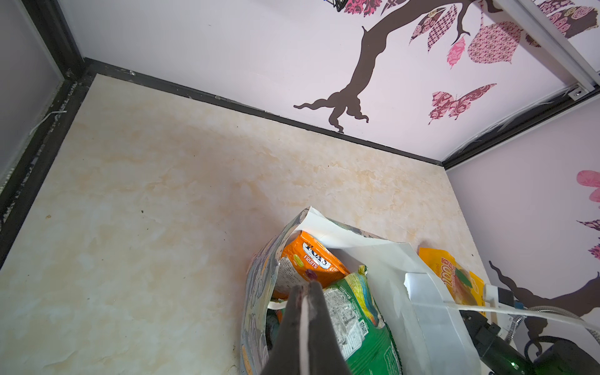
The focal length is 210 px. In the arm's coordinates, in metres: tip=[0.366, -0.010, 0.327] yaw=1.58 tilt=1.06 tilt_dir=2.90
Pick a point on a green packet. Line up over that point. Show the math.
Green packet: at (363, 324)
Spot straight below the gripper: (221, 310)
Offset right in the picture: about 0.120 m
Offset up in the picture: about -0.014 m
Picture right, in the arm's axes = (cos(yaw), sin(yaw)) = (cos(1.58), sin(1.58)) = (-0.009, 1.000)
Picture up, in the arm's axes = (-sin(yaw), cos(yaw)) = (-1.000, -0.009)
Move = offset right * picture right + offset up * picture up = 0.120 * (-0.009, 1.000) + (-0.014) * (-1.000, -0.009) = (0.013, 0.120) m
Target = tip + move = (0.366, -0.010) + (0.013, 0.120) = (0.379, 0.110) m
Length of the move = sqrt(0.013^2 + 0.120^2) = 0.121 m
Lined up already (within 0.02 m)? 0.121 >= 0.02, so no
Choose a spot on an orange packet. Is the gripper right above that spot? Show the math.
Orange packet: at (312, 259)
Spot straight below the gripper: (221, 310)
Offset right in the picture: about 0.071 m
Offset up in the picture: about 0.045 m
Picture right, in the arm's axes = (cos(yaw), sin(yaw)) = (cos(1.58), sin(1.58)) = (-0.009, 1.000)
Picture up, in the arm's axes = (-sin(yaw), cos(yaw)) = (-1.000, -0.009)
Move = offset right * picture right + offset up * picture up = 0.071 * (-0.009, 1.000) + 0.045 * (-1.000, -0.009) = (-0.046, 0.071) m
Target = tip + move = (0.366, -0.010) + (-0.046, 0.071) = (0.320, 0.061) m
Length of the move = sqrt((-0.046)^2 + 0.071^2) = 0.085 m
Lined up (within 0.02 m)? 0.085 >= 0.02, so no
